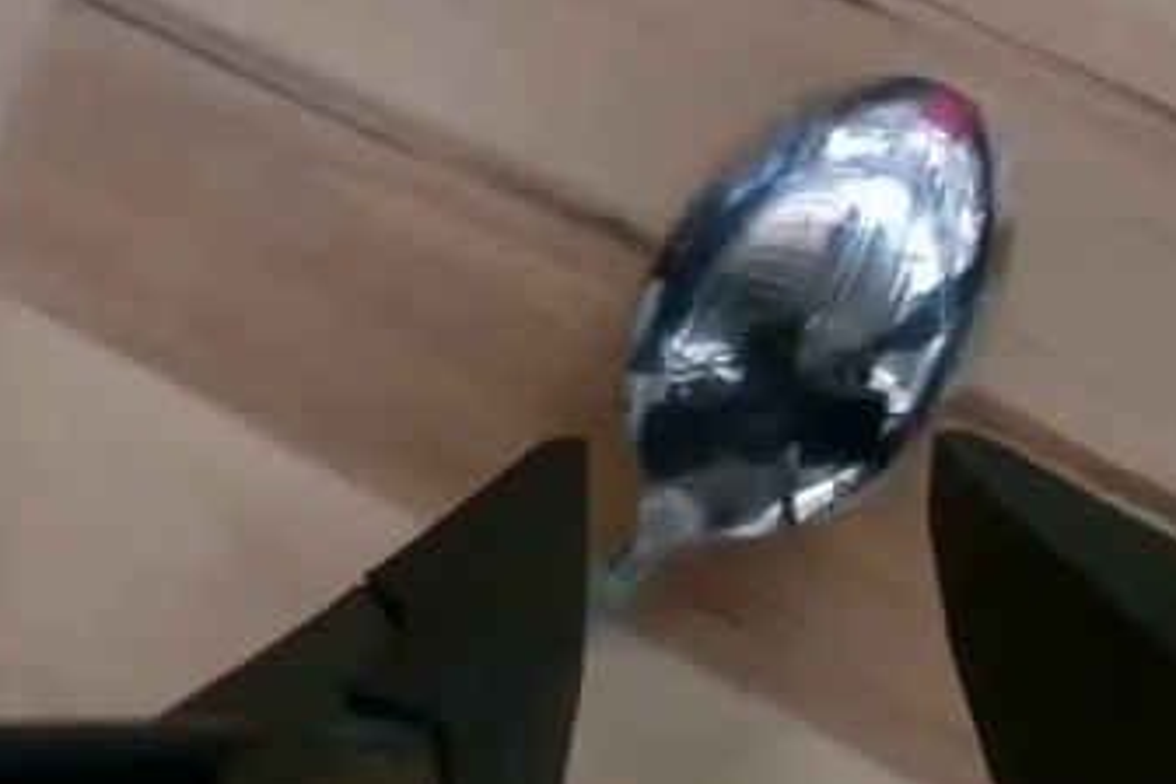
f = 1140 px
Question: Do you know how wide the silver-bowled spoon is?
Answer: 3.5 centimeters

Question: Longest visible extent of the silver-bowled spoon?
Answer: 5.9 centimeters

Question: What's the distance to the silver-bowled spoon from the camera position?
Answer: 12.6 centimeters

